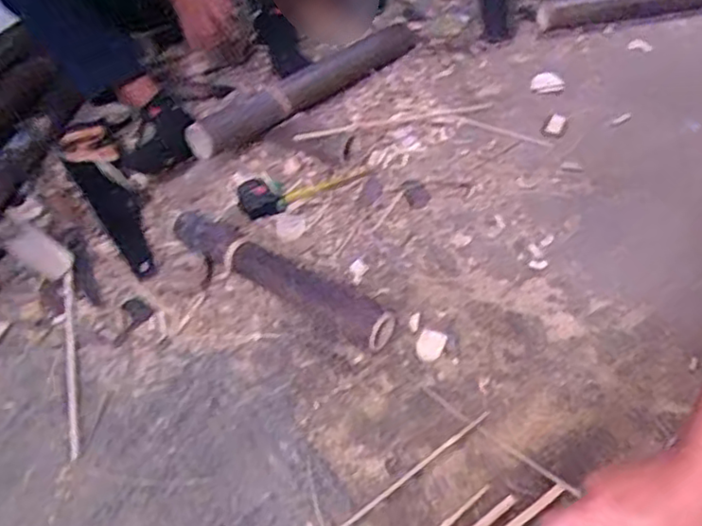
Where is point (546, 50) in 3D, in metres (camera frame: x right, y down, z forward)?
(0.465, -0.505, 1.589)

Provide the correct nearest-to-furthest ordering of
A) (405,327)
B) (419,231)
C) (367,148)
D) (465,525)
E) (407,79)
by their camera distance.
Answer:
1. (465,525)
2. (405,327)
3. (419,231)
4. (367,148)
5. (407,79)

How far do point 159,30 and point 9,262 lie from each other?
1.988ft

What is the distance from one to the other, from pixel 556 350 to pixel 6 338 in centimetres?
83.0

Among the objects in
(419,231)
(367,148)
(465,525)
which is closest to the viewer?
(465,525)

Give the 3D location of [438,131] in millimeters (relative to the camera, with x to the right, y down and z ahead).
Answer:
(177, -267, 1352)

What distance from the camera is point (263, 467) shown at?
2.888ft

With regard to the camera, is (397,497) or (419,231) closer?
(397,497)

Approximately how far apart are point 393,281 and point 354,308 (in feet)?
0.280

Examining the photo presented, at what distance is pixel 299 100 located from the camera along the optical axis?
1387 millimetres

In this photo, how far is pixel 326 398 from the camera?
3.120ft

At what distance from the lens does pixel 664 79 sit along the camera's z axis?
1.447m

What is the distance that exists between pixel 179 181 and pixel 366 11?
2.782 ft

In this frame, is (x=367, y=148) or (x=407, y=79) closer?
(x=367, y=148)

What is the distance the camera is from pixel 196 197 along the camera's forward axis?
1.270 m

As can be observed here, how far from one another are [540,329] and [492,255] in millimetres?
162

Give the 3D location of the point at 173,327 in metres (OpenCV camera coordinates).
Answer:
(-0.274, 0.100, 1.032)

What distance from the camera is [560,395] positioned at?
925mm

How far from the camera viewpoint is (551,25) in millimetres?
1608

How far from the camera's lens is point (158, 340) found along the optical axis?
1016 mm

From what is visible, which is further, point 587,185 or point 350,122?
point 350,122

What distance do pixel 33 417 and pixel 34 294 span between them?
0.224m

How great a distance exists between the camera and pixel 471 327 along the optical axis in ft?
3.334
